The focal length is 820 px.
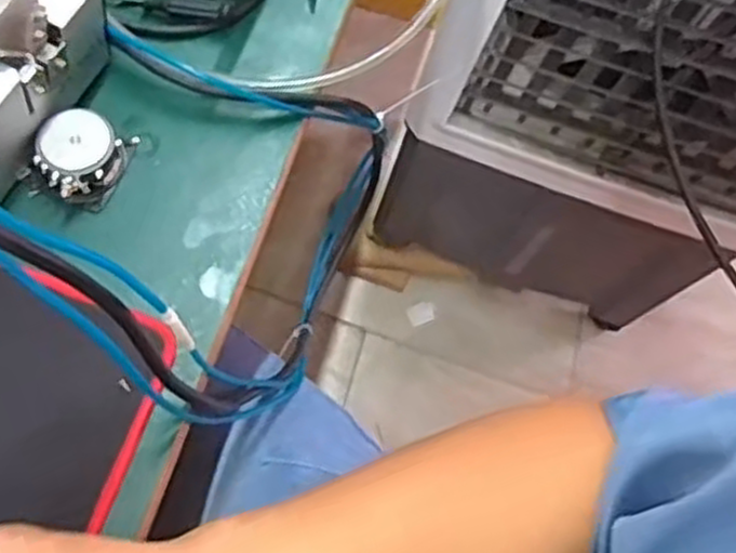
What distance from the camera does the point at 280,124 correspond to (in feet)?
1.64

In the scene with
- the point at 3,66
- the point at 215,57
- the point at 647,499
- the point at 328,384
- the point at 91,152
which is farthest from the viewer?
the point at 328,384

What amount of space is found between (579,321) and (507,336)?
0.11 m

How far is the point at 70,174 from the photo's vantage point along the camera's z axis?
43.8cm

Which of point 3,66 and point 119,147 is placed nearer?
point 3,66

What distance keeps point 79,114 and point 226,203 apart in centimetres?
10.3

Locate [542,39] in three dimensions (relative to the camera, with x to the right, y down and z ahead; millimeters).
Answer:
(162, -225, 790)

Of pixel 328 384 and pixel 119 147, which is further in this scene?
pixel 328 384

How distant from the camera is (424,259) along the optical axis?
1.27 m

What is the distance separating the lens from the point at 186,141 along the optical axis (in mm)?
489

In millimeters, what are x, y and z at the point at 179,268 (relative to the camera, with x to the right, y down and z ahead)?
(-111, -4, 476)

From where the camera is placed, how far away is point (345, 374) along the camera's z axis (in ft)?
4.00

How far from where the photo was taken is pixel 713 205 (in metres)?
0.92

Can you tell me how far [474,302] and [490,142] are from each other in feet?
1.31

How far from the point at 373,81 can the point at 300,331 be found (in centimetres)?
70.7

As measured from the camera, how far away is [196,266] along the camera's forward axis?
48.0 centimetres

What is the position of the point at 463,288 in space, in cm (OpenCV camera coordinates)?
(13.7, 1.3, 128.2)

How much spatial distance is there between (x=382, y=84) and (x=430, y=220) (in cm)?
23.3

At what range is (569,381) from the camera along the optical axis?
1291 millimetres

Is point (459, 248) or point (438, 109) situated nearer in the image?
point (438, 109)

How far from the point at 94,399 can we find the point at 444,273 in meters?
0.88

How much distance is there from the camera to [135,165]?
1.554ft

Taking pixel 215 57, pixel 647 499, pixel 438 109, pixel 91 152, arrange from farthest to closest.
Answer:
pixel 438 109, pixel 215 57, pixel 91 152, pixel 647 499
